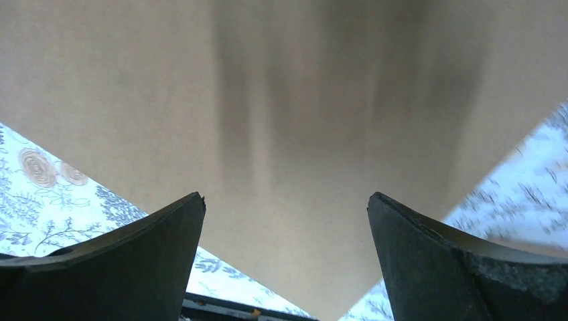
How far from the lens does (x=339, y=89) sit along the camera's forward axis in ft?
0.555

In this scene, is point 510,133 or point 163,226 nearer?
point 163,226

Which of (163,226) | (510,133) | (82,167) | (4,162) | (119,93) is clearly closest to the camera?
(163,226)

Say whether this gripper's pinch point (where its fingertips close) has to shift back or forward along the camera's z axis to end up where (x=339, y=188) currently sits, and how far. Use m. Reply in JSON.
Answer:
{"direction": "forward", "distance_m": 0.044}

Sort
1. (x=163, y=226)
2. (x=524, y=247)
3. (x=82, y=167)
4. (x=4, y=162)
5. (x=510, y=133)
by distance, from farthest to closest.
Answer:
(x=4, y=162)
(x=82, y=167)
(x=524, y=247)
(x=510, y=133)
(x=163, y=226)

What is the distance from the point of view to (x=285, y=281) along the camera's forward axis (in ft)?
0.775

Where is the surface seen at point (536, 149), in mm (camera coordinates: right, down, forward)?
(136, -8, 156)

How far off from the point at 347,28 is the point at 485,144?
0.331 feet

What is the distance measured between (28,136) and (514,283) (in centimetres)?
32.8

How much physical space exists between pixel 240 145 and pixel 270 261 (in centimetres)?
9.9

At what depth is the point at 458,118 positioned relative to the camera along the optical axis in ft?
0.524

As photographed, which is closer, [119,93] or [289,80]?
[289,80]

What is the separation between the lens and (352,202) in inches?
7.68

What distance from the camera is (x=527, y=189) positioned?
0.165m

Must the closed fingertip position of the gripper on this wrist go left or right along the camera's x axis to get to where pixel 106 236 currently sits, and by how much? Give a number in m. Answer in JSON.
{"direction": "left", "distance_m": 0.056}

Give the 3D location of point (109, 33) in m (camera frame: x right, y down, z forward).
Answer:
(-0.117, -0.087, 0.190)

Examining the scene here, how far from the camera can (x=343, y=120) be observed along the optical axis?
17.6cm

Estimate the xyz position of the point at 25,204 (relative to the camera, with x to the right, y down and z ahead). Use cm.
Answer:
(-25.5, 4.0, 28.0)

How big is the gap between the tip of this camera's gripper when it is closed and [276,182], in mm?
54

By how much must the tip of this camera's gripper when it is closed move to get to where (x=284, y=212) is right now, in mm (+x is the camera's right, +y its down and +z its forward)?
(-1, 18, 62)

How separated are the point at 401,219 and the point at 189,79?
0.155 metres

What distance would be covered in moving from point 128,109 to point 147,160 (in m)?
0.040

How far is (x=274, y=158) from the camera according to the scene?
19.7cm

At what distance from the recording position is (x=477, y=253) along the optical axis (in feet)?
0.229

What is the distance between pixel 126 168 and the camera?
232mm

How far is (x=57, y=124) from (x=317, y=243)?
0.227 metres
